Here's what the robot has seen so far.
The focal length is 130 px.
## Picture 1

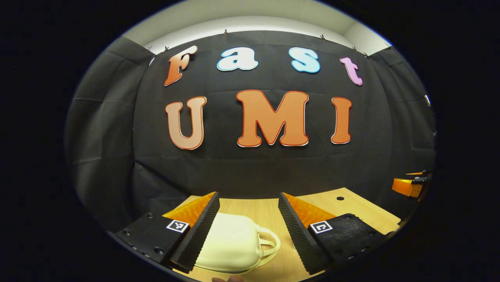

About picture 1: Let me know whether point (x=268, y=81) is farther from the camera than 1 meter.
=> No.
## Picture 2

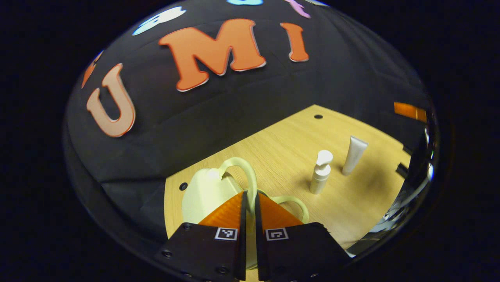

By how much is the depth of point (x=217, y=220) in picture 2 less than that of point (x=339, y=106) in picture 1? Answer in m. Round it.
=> 0.45 meters.
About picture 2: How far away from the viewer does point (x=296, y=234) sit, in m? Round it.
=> 0.06 meters.
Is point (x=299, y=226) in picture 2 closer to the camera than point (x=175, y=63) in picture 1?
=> Yes.
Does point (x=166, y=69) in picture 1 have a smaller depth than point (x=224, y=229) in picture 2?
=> No.
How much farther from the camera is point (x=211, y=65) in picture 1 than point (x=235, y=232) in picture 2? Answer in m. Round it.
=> 0.50 meters.
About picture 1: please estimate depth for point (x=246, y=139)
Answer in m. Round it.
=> 0.64 meters.
